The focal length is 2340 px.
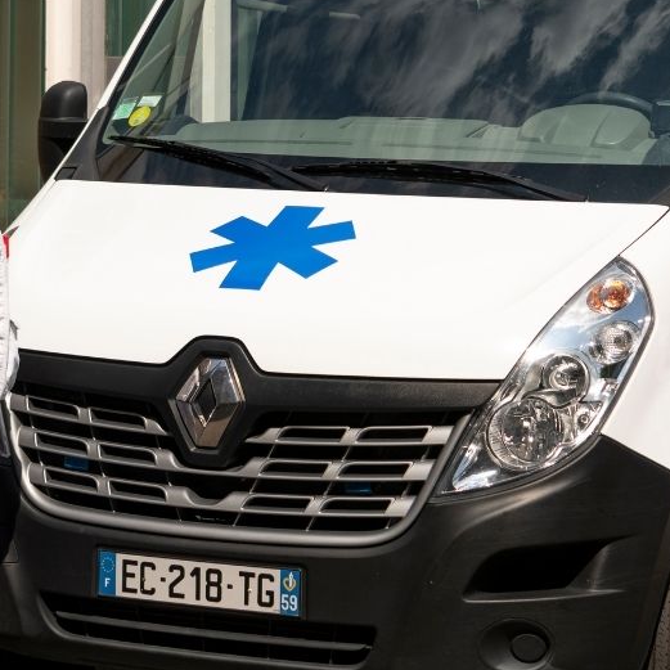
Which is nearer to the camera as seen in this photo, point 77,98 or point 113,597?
point 113,597

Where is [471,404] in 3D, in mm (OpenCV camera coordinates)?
(316, 161, 5437)

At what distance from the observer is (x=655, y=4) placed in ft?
21.7

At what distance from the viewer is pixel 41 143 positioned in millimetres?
7209

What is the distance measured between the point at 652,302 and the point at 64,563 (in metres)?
1.57

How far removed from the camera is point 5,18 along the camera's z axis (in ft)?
57.7

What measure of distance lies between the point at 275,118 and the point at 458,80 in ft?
1.72

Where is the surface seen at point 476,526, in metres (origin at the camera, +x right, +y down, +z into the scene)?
(0.33, 0.44, 5.42)

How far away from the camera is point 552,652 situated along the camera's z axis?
5553 mm

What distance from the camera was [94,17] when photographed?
13.8 metres

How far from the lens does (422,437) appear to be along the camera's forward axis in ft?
18.0

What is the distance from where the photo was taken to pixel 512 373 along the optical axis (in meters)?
5.45

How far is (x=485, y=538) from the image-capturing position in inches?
213

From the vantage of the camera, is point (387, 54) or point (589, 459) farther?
point (387, 54)

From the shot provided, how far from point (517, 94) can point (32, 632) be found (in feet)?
6.47

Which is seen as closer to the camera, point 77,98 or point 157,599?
point 157,599

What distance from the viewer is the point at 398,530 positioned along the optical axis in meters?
5.47

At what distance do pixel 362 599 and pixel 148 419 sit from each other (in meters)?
0.68

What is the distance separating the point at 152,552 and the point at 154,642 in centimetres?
25

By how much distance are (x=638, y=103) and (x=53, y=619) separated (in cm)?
209

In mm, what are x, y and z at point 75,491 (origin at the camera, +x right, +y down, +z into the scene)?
(-641, 387, 5768)
